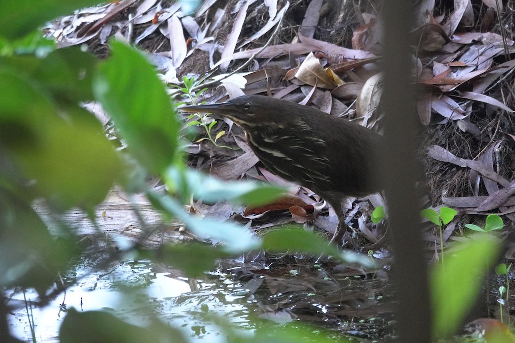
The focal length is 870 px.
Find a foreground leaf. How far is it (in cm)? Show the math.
Location: (138, 107)
Opposite edges: (113, 47), (165, 168)
Span in pixels = √((165 - 113)² + (168 - 47)²) = 132 px
Actual span ≈ 10.3 cm
Depth = focal length · actual span / span in pixels = 870 · 10.3 / 132 = 67.9 cm
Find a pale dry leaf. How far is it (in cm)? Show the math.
Location: (275, 51)
Opposite edges: (232, 56), (316, 47)
Span in pixels = √((316 - 232)² + (56 - 47)²) = 84 px
Actual span ≈ 18.5 cm
Depth = focal length · actual span / span in pixels = 870 · 18.5 / 84 = 191.6 cm
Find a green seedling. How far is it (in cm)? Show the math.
Location: (199, 116)
Opposite edges: (184, 76), (218, 147)
Span in pixels = √((218 - 184)² + (147 - 76)²) = 79 px
Actual span ≈ 16.2 cm
Depth = focal length · actual span / span in pixels = 870 · 16.2 / 79 = 178.4 cm
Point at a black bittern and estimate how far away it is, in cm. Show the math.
Location: (306, 147)
Opposite edges: (185, 106), (381, 186)
Span in pixels = √((381 - 185)² + (186 - 106)²) = 212 px
Actual span ≈ 37.0 cm
Depth = focal length · actual span / span in pixels = 870 · 37.0 / 212 = 151.8 cm
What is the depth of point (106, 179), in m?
0.67
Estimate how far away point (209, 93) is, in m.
1.90
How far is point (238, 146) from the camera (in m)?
1.79
